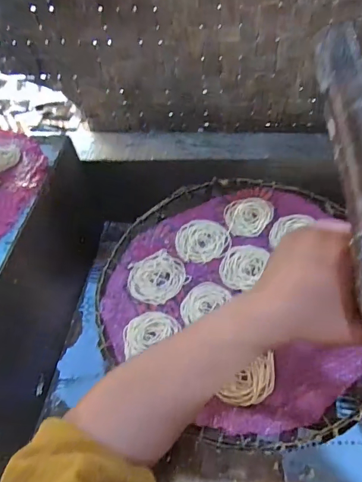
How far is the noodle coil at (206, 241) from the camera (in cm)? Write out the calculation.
Edge pixels: (174, 241), (230, 241)
True size ≈ 8.1 cm
Size in the image = 230 - 174 = 56 px
Focal length ≈ 380 px
Distance = focal length * true size / size in the image = 380 * 8.1 / 56 = 55.0 cm
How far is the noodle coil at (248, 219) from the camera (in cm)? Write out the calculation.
Edge pixels: (223, 216), (273, 216)
True size ≈ 7.5 cm
Size in the image = 273 - 223 = 50 px
Distance = focal length * true size / size in the image = 380 * 7.5 / 50 = 57.0 cm
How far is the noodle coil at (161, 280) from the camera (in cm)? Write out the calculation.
Edge pixels: (129, 293), (184, 265)
True size ≈ 8.4 cm
Size in the image = sqrt((184 - 129)^2 + (293 - 265)^2) = 62 px
Distance = focal length * true size / size in the image = 380 * 8.4 / 62 = 51.5 cm
